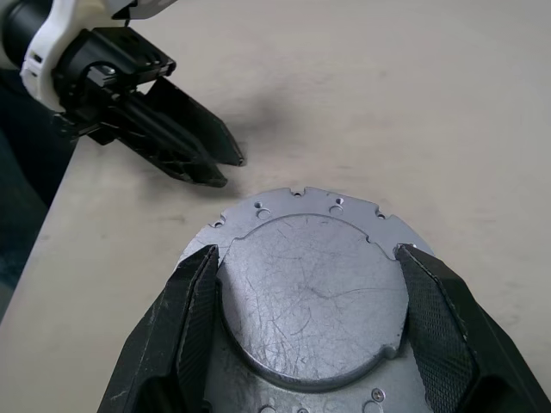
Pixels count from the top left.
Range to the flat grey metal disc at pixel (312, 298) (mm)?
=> Its depth is about 95 millimeters.
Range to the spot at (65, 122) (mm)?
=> Its depth is about 171 millimeters.
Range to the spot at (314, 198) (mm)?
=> Its depth is about 121 millimeters.
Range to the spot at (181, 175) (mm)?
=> Its depth is about 187 millimeters.
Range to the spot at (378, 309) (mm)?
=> Its depth is about 92 millimeters.
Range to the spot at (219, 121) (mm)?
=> Its depth is about 211 millimeters.
